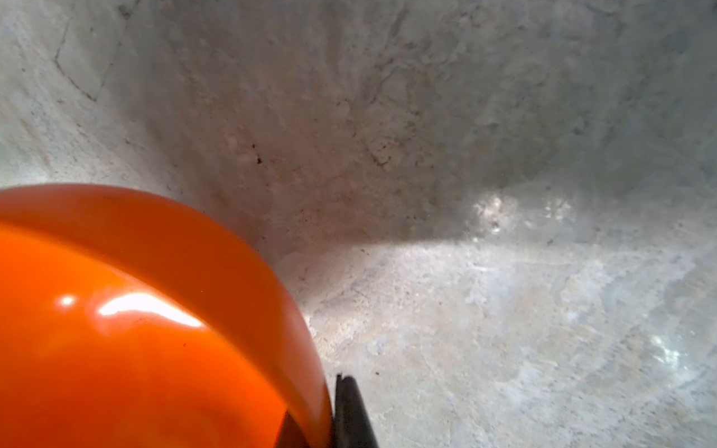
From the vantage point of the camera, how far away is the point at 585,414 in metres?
0.139

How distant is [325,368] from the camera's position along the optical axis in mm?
161

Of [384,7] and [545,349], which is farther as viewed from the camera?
[545,349]

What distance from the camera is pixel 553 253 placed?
112mm

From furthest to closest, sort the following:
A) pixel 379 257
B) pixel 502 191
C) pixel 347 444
pixel 379 257 > pixel 502 191 > pixel 347 444

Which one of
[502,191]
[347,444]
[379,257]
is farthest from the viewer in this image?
[379,257]

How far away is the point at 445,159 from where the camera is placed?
105mm

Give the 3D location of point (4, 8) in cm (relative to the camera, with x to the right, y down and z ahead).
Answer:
(-12.1, -6.8, 11.1)

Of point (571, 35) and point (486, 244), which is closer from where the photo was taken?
point (571, 35)

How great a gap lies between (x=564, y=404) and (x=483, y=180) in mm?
81

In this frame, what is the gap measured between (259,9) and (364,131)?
0.042 m

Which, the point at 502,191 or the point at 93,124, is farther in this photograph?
the point at 93,124

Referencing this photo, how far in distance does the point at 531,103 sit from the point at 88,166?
0.506 ft

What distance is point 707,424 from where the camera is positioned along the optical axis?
0.129m

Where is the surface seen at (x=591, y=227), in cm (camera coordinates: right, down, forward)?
(6.0, 0.0, 10.5)

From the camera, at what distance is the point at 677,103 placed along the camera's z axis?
0.086 meters

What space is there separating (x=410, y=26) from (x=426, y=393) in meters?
0.123

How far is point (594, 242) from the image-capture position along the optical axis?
107 mm

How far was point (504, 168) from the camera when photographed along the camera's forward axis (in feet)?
0.336

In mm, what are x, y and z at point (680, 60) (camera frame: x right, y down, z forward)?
(67, -32, 82)

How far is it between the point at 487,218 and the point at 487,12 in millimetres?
51

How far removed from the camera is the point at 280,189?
122 millimetres

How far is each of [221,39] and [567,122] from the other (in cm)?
9.3
